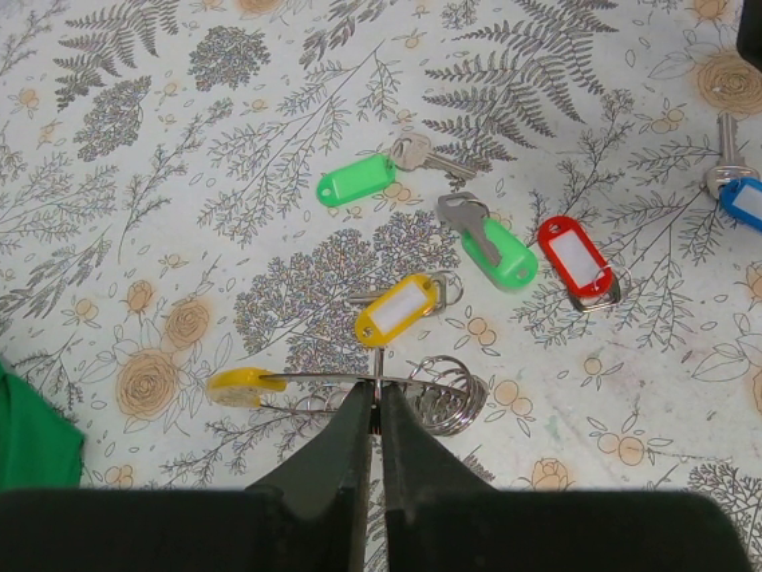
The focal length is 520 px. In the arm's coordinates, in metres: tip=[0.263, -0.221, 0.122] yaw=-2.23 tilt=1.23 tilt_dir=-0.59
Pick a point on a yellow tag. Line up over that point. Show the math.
Yellow tag: pixel (413, 298)
Going straight down, the gripper lands at: (418, 444)
Error right in the picture ≈ 0.000 m
Error up in the picture ≈ 0.073 m
Picture right, in the arm's axes = (cos(yaw), sin(yaw)) = (cos(-2.23), sin(-2.23)) = (-0.612, -0.790)
Picture up, in the arm's axes = (-sin(yaw), cos(yaw)) = (0.790, -0.612)
Move = error right * picture right + error up * picture up = 0.000 * (-0.612, -0.790) + 0.073 * (0.790, -0.612) = (0.058, -0.045) m
Goal = tip + move = (0.263, -0.221) + (0.058, -0.045) = (0.321, -0.266) m
Distance to move = sqrt(0.058^2 + (-0.045)^2) = 0.073 m
Lined up before moving (within 0.02 m)? 0.073 >= 0.02, so no
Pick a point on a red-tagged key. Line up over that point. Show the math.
Red-tagged key: pixel (567, 247)
Going straight down, the gripper lands at: (418, 444)
Error right in the picture ≈ 0.079 m
Error up in the picture ≈ 0.095 m
Picture right, in the arm's axes = (cos(yaw), sin(yaw)) = (cos(-2.23), sin(-2.23)) = (-0.612, -0.790)
Picture up, in the arm's axes = (-sin(yaw), cos(yaw)) = (0.790, -0.612)
Move = error right * picture right + error up * picture up = 0.079 * (-0.612, -0.790) + 0.095 * (0.790, -0.612) = (0.027, -0.121) m
Goal = tip + move = (0.263, -0.221) + (0.027, -0.121) = (0.290, -0.342) m
Distance to move = sqrt(0.027^2 + (-0.121)^2) = 0.124 m
Lined up before moving (within 0.02 m)? 0.124 >= 0.02, so no
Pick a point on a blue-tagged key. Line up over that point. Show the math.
Blue-tagged key: pixel (749, 200)
Going straight down, the gripper lands at: (418, 444)
Error right in the picture ≈ 0.168 m
Error up in the picture ≈ 0.113 m
Picture right, in the arm's axes = (cos(yaw), sin(yaw)) = (cos(-2.23), sin(-2.23)) = (-0.612, -0.790)
Picture up, in the arm's axes = (-sin(yaw), cos(yaw)) = (0.790, -0.612)
Move = error right * picture right + error up * picture up = 0.168 * (-0.612, -0.790) + 0.113 * (0.790, -0.612) = (-0.014, -0.202) m
Goal = tip + move = (0.263, -0.221) + (-0.014, -0.202) = (0.249, -0.423) m
Distance to move = sqrt((-0.014)^2 + (-0.202)^2) = 0.202 m
Lined up before moving (within 0.02 m)? 0.202 >= 0.02, so no
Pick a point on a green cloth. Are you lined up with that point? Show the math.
Green cloth: pixel (14, 442)
Going straight down, the gripper lands at: (418, 444)
Error right in the picture ≈ -0.214 m
Error up in the picture ≈ 0.002 m
Picture right, in the arm's axes = (cos(yaw), sin(yaw)) = (cos(-2.23), sin(-2.23)) = (-0.612, -0.790)
Picture up, in the arm's axes = (-sin(yaw), cos(yaw)) = (0.790, -0.612)
Move = error right * picture right + error up * picture up = -0.214 * (-0.612, -0.790) + 0.002 * (0.790, -0.612) = (0.133, 0.168) m
Goal = tip + move = (0.263, -0.221) + (0.133, 0.168) = (0.396, -0.053) m
Distance to move = sqrt(0.133^2 + 0.168^2) = 0.214 m
Lined up (within 0.02 m)? 0.214 >= 0.02, so no
